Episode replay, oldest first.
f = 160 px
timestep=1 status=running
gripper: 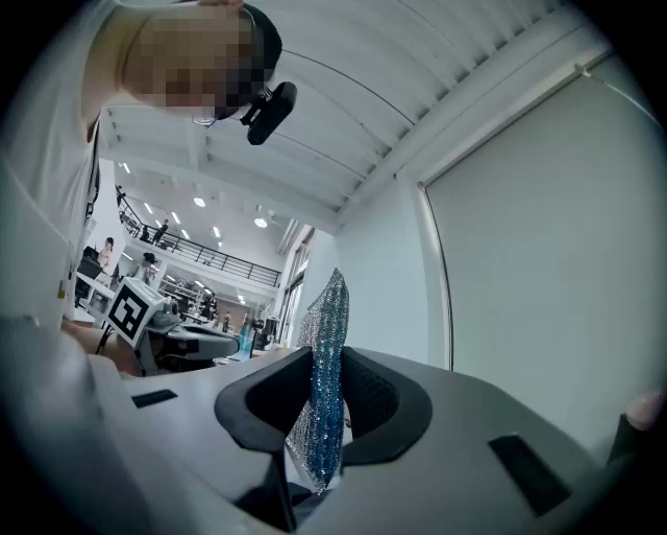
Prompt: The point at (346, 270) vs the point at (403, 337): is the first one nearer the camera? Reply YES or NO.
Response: NO

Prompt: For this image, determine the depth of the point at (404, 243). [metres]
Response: 1.03 m

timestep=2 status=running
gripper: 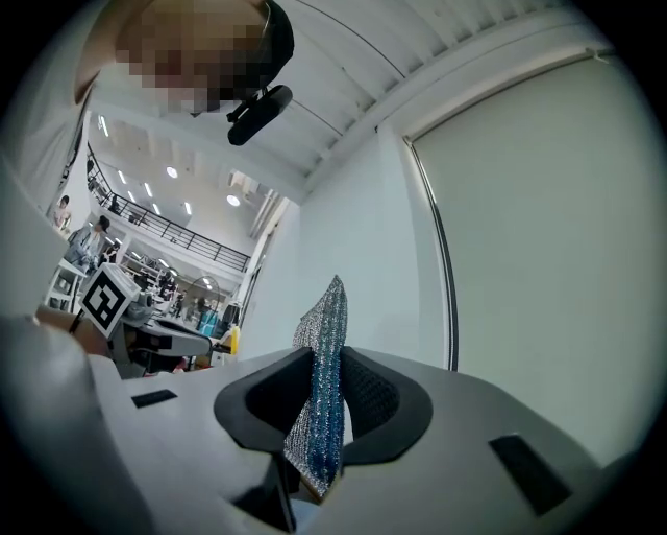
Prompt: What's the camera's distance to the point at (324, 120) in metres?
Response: 1.11 m

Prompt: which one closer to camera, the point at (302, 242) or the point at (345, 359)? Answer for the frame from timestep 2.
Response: the point at (345, 359)

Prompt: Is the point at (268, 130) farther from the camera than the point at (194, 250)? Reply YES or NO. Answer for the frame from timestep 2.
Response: NO

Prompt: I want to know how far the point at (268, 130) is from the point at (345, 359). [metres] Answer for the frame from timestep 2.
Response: 1.90 m

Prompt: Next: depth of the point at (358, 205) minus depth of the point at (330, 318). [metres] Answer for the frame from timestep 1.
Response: 1.65 m

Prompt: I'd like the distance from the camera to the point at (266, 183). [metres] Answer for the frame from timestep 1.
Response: 1.71 m

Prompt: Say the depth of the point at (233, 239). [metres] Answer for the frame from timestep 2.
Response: 5.28 m

